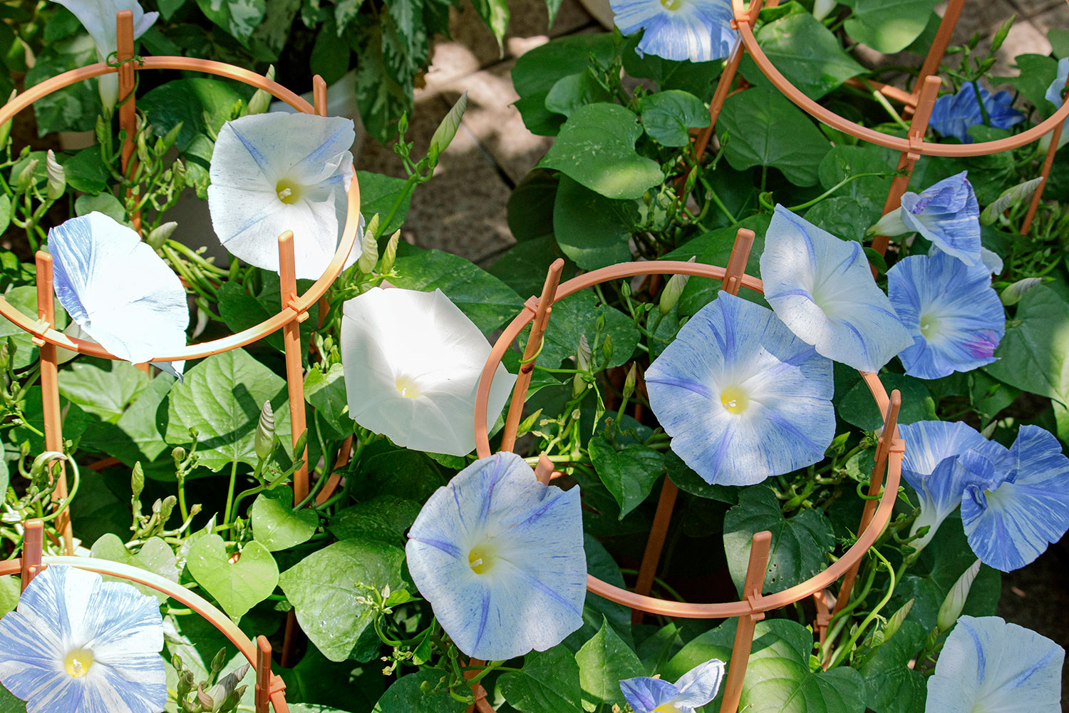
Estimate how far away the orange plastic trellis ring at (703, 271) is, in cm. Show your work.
Edge pixels: (476, 440), (903, 440)
True size ~ 20.0 cm
Size in the image = 903 - 476 = 427 px
Focal length ~ 2810 px
Depth = focal length * true size / size in the image = 2810 * 20.0 / 427 = 131.6 cm
